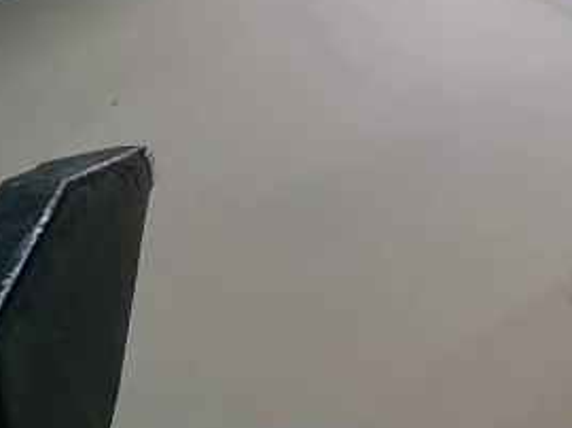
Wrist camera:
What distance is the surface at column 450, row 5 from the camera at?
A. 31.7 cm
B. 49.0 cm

A

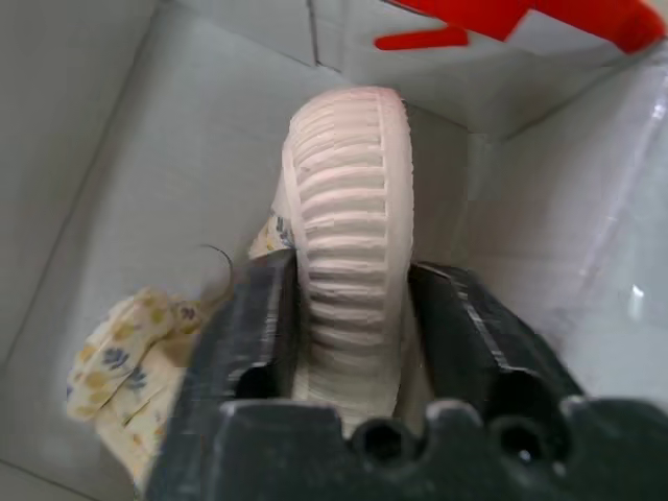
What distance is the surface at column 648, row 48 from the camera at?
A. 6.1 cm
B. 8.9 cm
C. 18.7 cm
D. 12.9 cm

B

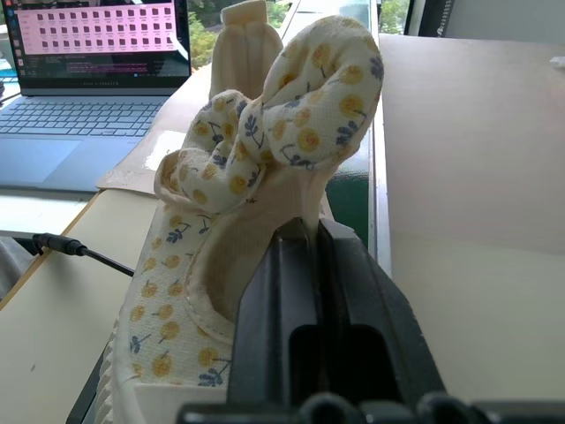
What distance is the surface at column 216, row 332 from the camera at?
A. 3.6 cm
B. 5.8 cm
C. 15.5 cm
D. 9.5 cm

D

